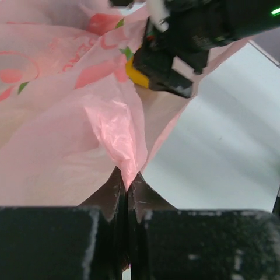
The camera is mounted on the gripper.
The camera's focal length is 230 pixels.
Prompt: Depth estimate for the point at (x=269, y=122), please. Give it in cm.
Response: about 51.3 centimeters

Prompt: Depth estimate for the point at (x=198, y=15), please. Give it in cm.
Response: about 23.3 centimeters

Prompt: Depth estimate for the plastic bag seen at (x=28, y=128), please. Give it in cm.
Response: about 28.9 centimeters

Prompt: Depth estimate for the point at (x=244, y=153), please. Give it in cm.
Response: about 46.5 centimeters

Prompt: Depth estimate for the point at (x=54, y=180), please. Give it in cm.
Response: about 30.7 centimeters

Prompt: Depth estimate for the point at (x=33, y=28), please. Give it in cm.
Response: about 33.5 centimeters

